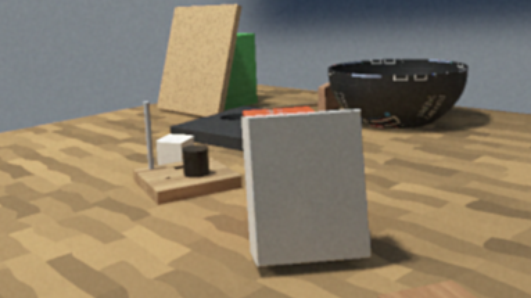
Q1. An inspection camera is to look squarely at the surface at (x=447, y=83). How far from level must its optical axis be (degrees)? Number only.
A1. 7

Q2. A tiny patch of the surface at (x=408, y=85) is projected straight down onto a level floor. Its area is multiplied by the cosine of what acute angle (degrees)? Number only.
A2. 85

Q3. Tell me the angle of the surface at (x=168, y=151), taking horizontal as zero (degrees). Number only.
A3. 90

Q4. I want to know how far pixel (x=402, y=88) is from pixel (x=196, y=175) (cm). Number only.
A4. 24

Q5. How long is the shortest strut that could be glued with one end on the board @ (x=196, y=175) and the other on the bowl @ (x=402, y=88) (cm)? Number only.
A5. 18

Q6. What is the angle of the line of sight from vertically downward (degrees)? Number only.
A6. 75

